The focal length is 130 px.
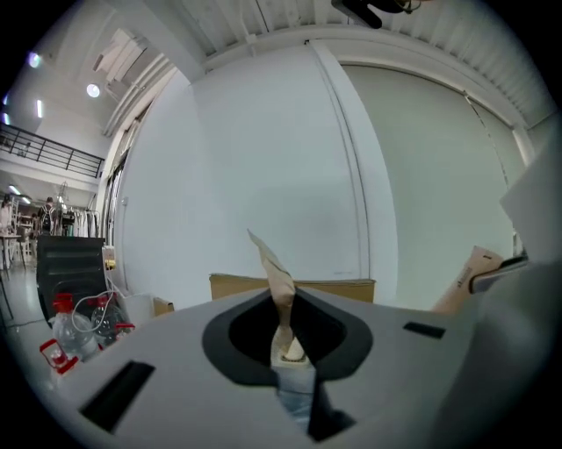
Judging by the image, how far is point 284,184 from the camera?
0.47 meters

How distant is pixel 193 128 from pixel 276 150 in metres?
0.64

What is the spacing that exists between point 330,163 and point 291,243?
1.049 feet

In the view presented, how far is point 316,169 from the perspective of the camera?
1.472 ft

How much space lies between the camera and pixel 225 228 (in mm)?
512

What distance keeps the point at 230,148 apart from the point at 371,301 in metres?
0.82

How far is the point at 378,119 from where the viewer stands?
22.26 inches

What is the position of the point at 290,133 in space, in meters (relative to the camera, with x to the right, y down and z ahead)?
(0.031, -0.376, 0.484)

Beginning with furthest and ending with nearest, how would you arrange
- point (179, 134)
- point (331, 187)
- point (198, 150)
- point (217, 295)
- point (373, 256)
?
point (179, 134)
point (198, 150)
point (217, 295)
point (331, 187)
point (373, 256)

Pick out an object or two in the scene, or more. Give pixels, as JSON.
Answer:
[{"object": "packet", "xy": [276, 277]}]

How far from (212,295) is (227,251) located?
0.21 metres

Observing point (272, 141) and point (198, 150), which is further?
point (198, 150)

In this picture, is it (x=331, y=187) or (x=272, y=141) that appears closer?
(x=331, y=187)

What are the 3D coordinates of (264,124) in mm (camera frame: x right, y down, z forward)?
(-81, -453, 515)

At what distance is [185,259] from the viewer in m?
0.55

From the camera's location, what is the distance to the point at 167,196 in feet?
2.06

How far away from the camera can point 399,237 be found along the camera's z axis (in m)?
0.51

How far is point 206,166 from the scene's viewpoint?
567 mm
